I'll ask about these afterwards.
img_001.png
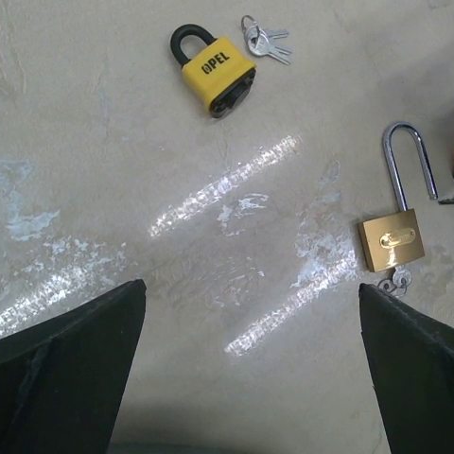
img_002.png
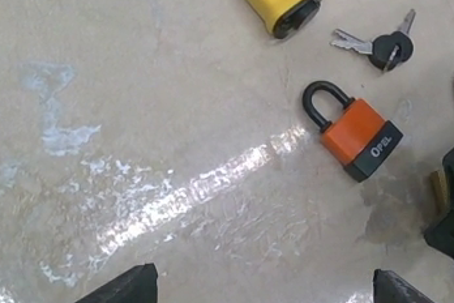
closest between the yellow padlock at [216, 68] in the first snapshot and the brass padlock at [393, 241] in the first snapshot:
The yellow padlock
